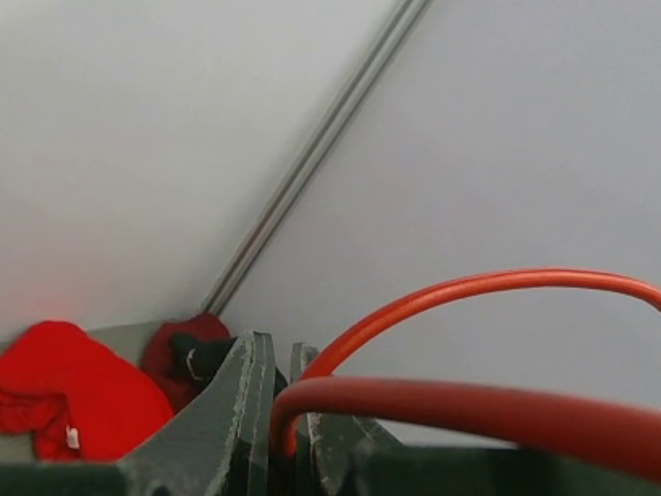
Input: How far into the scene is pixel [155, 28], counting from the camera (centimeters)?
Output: around 65.9 cm
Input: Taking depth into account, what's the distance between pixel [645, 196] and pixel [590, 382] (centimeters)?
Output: around 21.8 cm
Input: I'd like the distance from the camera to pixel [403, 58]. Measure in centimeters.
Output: around 89.0 cm
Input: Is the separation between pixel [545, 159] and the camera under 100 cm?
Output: yes
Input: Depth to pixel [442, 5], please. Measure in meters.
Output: around 0.855 m
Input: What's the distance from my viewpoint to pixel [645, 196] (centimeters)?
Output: around 71.2 cm
